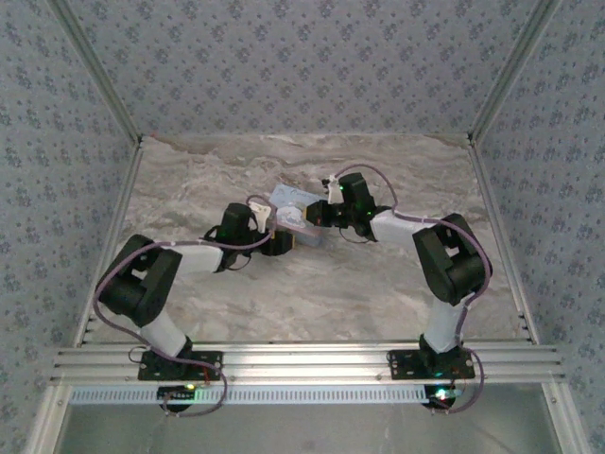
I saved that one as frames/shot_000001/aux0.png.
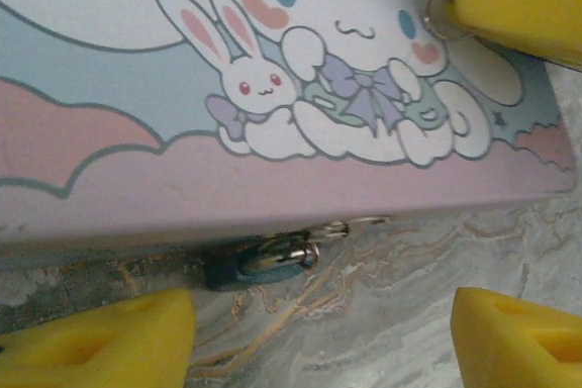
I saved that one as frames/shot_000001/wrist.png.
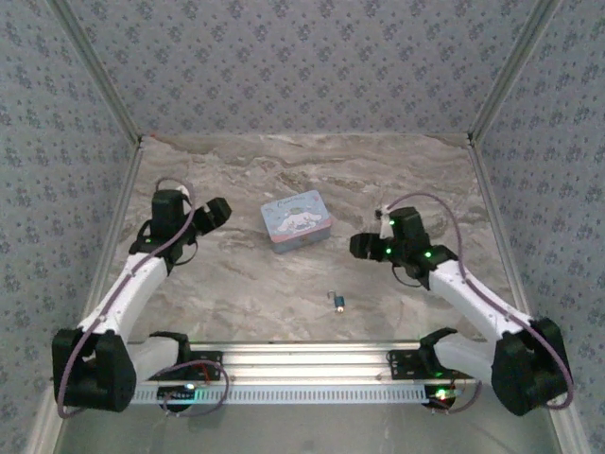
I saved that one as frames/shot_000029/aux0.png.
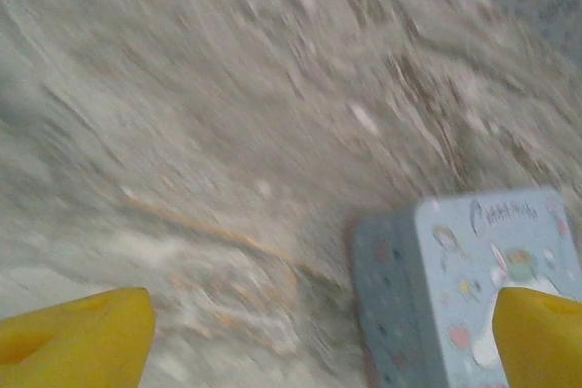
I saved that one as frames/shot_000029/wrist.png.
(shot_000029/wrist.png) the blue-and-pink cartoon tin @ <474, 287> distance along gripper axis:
5 in
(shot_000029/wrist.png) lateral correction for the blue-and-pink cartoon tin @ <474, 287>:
right
